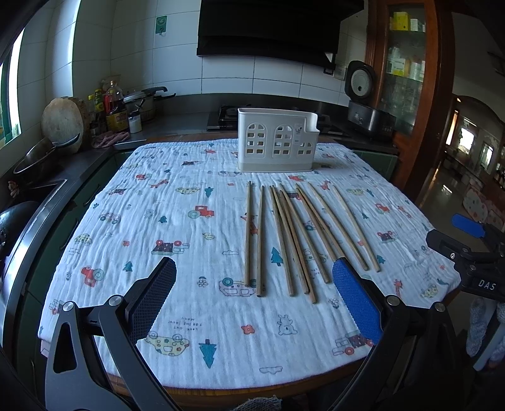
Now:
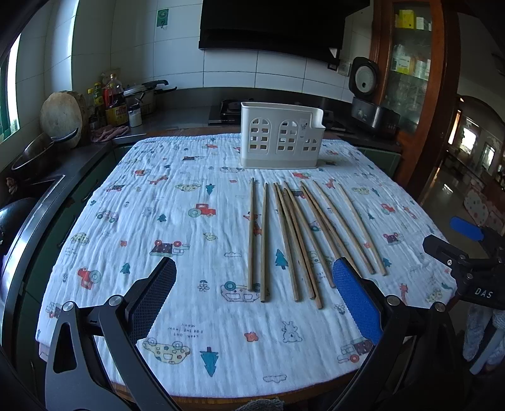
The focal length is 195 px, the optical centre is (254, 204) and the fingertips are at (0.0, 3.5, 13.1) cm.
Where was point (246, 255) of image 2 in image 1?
[243, 253]
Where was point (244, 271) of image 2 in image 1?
[241, 268]
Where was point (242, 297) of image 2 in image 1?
[239, 292]
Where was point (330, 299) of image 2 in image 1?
[324, 294]
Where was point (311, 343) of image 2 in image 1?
[306, 336]
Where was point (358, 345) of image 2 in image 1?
[353, 338]
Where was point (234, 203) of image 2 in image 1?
[232, 205]
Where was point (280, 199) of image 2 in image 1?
[275, 201]
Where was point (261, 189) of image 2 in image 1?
[258, 192]
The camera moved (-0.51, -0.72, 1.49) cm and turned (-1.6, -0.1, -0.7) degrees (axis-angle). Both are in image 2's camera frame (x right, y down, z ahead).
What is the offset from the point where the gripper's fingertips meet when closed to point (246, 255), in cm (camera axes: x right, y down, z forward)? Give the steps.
In image 1: (243, 253)
Lens distortion: small
Without the rotation = (243, 253) rotated by (1.6, 0.1, 0.7) degrees = (243, 247)
Parallax in y = 247 - 255 = -8 px, too small to triangulate
Depth by eye ~ 25.4 cm
Right of the camera ~ -1.1 cm
Down from the camera ~ 6.8 cm
Offset = (right, down, depth) - fingertips = (-1.1, 6.8, 25.4) - (0.0, 3.5, 13.1) = (-1.1, 3.3, 12.3) cm
Would closing now pinch that exact spot? no
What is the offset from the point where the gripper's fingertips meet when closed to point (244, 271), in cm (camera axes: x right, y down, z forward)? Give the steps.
In image 1: (241, 268)
Lens distortion: small
Without the rotation = (241, 268) rotated by (1.6, 0.1, 0.7) degrees = (241, 262)
Parallax in y = 262 - 271 = -9 px, too small to triangulate
Depth by eye ~ 23.4 cm
Right of the camera ~ -1.3 cm
Down from the camera ~ 8.4 cm
Offset = (right, down, depth) - fingertips = (-1.3, 8.4, 23.4) - (0.0, 3.5, 13.1) = (-1.3, 4.9, 10.3) cm
Would closing now pinch that exact spot? no
